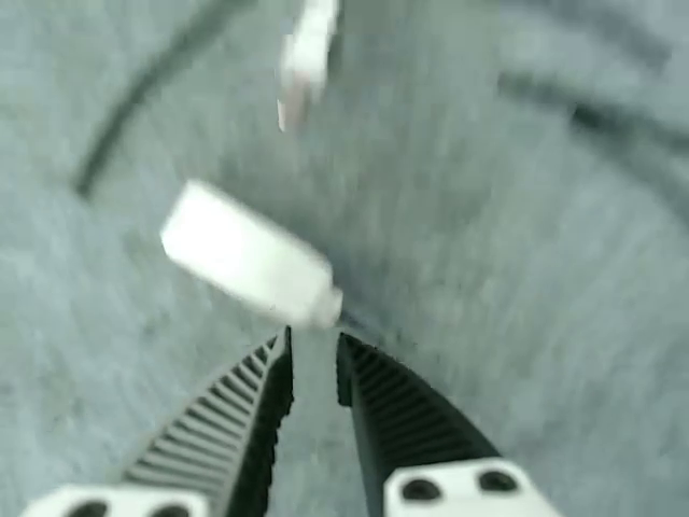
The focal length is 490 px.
Q: Which object lies further away from the lens, the blurry white block near (x=249, y=260) or point (x=612, y=204)?
A: point (x=612, y=204)
Q: How far back from the lens is point (x=576, y=348)?
A: 16cm
Q: distance from camera to point (x=156, y=400)?
A: 16cm
Q: Depth to point (x=614, y=159), please.
A: 16cm
